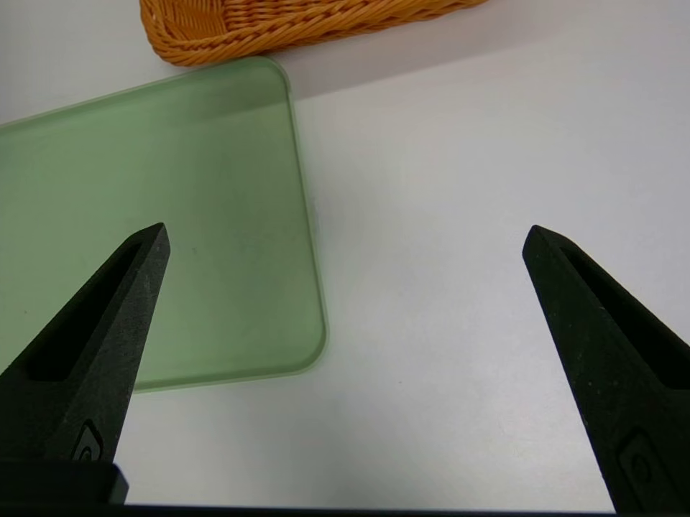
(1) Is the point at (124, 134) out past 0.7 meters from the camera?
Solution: No.
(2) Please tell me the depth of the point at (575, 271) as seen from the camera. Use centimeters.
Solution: 10.2 centimeters.
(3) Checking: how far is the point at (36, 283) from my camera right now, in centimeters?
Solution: 41.8 centimeters.
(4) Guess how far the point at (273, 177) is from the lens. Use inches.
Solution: 15.5 inches.
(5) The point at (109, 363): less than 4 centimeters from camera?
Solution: No.
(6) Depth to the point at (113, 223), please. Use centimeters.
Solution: 41.1 centimeters.
